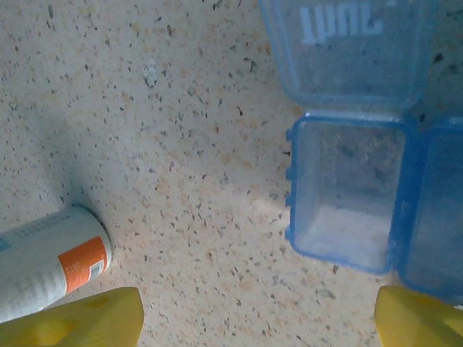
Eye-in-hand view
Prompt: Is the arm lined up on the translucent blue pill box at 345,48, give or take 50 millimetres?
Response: no

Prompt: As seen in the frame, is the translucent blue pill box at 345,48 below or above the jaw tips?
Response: above

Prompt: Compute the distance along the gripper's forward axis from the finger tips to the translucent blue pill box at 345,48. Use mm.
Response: 23 millimetres

